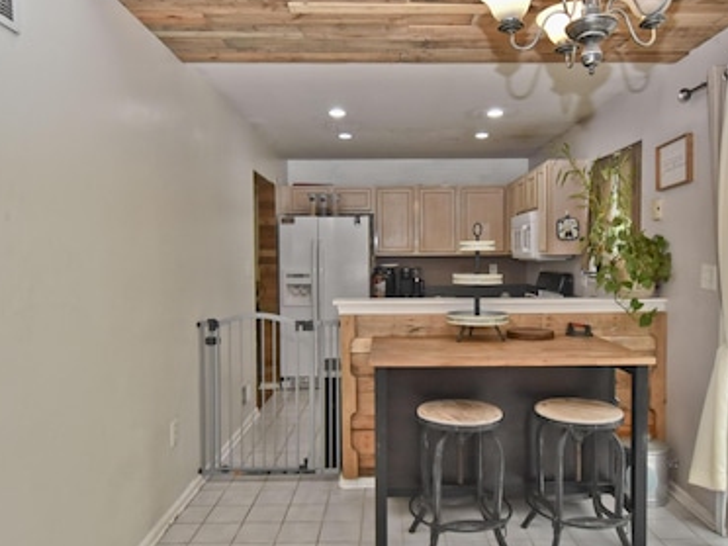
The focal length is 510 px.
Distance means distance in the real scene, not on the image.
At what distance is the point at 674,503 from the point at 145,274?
2.93m

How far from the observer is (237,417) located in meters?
3.75

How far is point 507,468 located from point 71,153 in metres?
2.44

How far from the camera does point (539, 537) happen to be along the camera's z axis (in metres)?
2.38

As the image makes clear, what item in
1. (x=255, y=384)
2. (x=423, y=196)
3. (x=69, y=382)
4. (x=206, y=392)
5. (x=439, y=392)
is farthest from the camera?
(x=423, y=196)

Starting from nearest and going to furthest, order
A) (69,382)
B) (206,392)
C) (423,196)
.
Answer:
(69,382), (206,392), (423,196)

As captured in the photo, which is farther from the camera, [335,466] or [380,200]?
[380,200]

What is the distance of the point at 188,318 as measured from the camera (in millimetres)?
2926

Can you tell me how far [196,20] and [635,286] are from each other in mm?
2698

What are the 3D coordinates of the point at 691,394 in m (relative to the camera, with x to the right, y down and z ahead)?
(1.70, 0.63, 2.55)

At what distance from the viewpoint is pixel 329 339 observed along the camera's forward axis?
4499 mm

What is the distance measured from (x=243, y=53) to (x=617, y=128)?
249cm

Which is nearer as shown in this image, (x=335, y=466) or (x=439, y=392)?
(x=439, y=392)

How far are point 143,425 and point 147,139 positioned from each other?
4.31 feet

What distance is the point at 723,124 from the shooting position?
7.12 ft

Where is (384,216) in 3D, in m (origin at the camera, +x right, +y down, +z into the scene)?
(0.24, -0.61, 5.56)

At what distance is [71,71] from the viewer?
6.07ft

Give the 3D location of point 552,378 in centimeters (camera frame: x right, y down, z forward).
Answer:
(99, 55, 259)

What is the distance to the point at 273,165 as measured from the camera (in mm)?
5178

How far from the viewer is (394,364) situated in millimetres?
2136

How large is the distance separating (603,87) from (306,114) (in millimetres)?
2097

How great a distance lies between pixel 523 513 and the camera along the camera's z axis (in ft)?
8.57

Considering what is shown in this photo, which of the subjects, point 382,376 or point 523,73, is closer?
point 382,376
